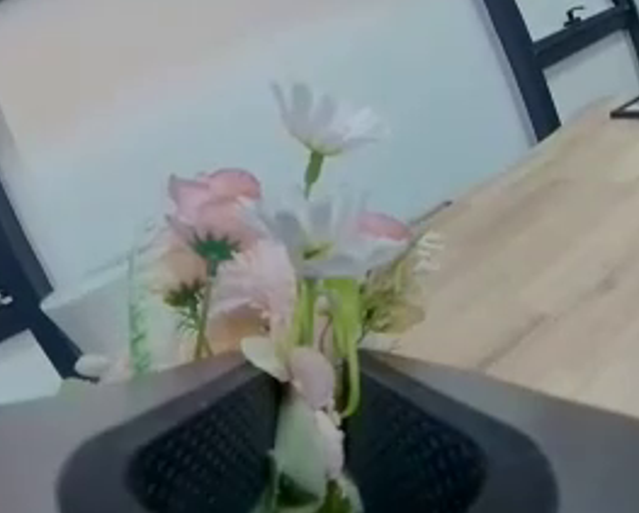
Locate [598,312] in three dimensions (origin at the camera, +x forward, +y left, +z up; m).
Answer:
(0.312, -0.267, -0.065)

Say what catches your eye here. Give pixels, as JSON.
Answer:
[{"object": "flowers", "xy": [280, 251]}]

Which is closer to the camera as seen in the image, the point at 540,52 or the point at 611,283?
the point at 611,283

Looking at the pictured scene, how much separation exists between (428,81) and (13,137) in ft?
4.136

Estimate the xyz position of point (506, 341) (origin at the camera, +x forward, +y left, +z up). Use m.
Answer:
(0.351, -0.185, -0.090)

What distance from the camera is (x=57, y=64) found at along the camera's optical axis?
77.1cm

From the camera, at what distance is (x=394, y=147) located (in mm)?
1079

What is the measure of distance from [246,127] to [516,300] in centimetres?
80.9

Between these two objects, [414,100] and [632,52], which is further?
[632,52]

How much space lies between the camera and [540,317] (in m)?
0.352

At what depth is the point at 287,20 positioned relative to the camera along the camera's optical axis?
904 millimetres

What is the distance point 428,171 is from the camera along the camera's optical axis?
3.707ft

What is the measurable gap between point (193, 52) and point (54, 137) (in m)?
0.449

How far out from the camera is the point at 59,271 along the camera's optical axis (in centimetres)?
90.8

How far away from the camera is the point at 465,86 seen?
1.100 metres

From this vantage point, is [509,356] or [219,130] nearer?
[509,356]

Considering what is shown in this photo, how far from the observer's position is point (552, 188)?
0.564 metres
